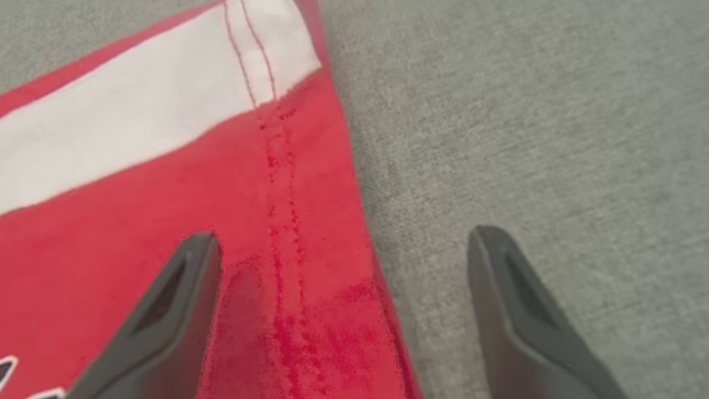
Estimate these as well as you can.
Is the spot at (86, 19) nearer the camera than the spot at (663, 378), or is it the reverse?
the spot at (663, 378)

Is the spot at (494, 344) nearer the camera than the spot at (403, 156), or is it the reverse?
the spot at (494, 344)

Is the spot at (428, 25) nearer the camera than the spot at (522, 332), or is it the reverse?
the spot at (522, 332)

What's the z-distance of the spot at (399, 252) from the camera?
about 11.9cm

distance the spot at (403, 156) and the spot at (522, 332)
about 5.7cm

